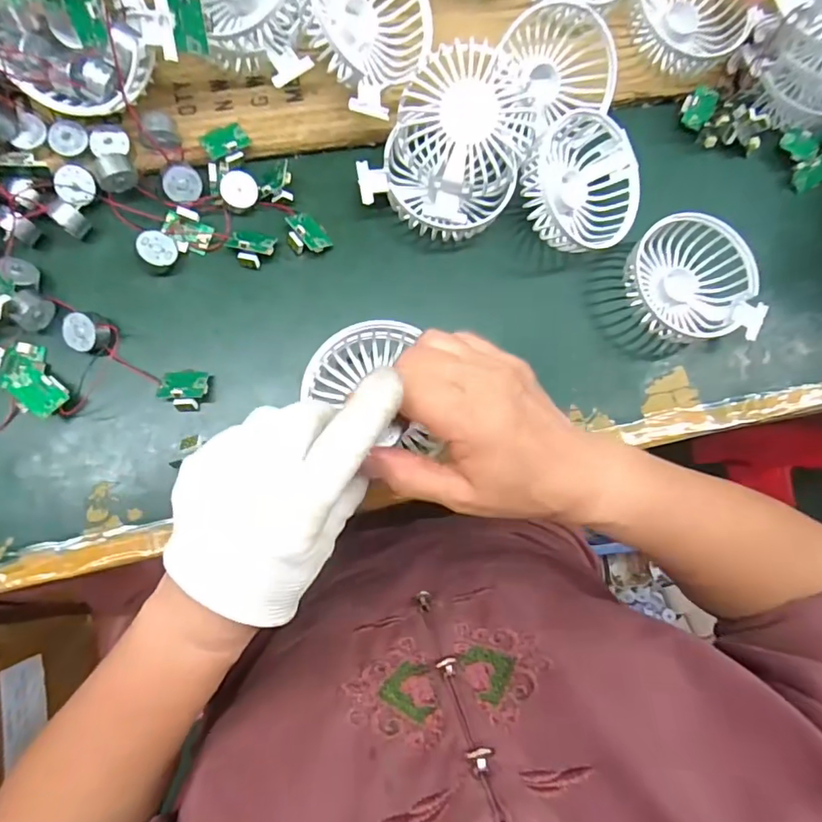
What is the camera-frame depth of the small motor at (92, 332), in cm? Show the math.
Edges: (61, 332), (117, 332)
Real span parallel to the image plane ≈ 3.5 cm
Apparent span = 117 − 61 = 56 px
Focal length ≈ 520 px
Depth = focal length × real span ÷ apparent span = 520 × 3.5 ÷ 56 = 32.5 cm
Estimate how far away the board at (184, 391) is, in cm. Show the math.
Edges: (157, 391), (209, 391)
Real span parallel to the image plane ≈ 3.3 cm
Apparent span = 209 − 157 = 52 px
Depth = focal length × real span ÷ apparent span = 520 × 3.3 ÷ 52 = 33.0 cm
